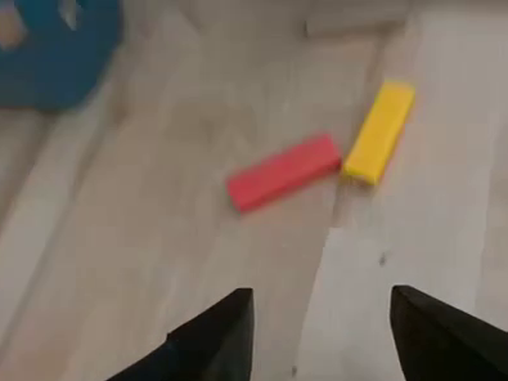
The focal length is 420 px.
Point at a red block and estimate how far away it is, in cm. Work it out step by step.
Position in the image: (309, 161)
Endpoints: (231, 197), (336, 148)
Size in pixels = √((336 − 231)² + (197 − 148)²) = 116 px
Physical size ≈ 7.5 cm
Depth = focal length × physical size ÷ size in pixels = 420 × 7.5 ÷ 116 = 27.2 cm
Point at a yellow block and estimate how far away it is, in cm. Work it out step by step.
Position in the image: (365, 162)
Endpoints: (364, 123), (397, 139)
Size in pixels = √((397 − 364)² + (139 − 123)²) = 37 px
Physical size ≈ 2.4 cm
Depth = focal length × physical size ÷ size in pixels = 420 × 2.4 ÷ 37 = 27.2 cm
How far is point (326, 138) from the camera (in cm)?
27.5
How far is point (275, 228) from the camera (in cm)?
27.3
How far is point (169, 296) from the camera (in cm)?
26.7
